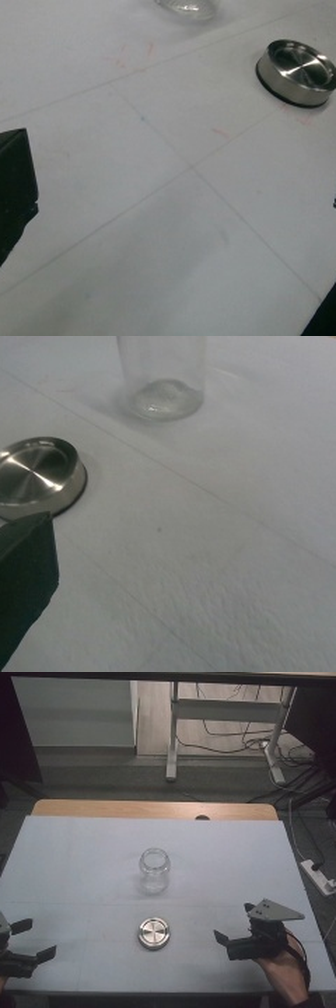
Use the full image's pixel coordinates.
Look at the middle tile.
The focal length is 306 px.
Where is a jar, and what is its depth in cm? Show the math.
Pixel: (162, 378)
Endpoints: (124, 378), (205, 378)
Apparent size = 205 - 124 = 81 px
True size ~ 7.5 cm
Distance = focal length * true size / apparent size = 306 * 7.5 / 81 = 28.3 cm
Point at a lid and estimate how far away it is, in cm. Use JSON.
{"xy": [32, 476], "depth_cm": 21.7}
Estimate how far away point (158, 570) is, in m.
0.189
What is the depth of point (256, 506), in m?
0.217
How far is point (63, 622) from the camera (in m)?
0.171
